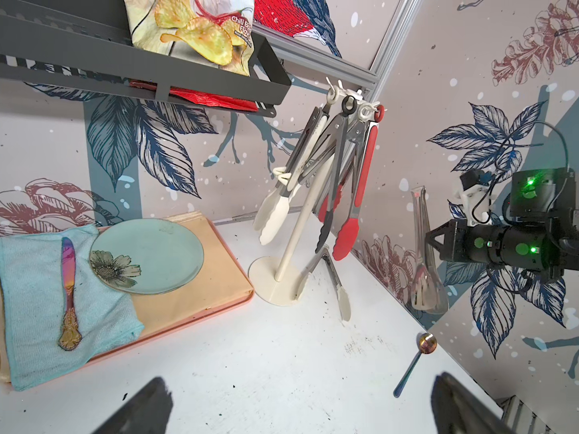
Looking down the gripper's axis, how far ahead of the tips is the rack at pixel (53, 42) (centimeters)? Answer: ~23.8 centimeters
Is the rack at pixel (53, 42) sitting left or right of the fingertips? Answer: Left
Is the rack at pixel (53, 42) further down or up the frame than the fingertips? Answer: Up
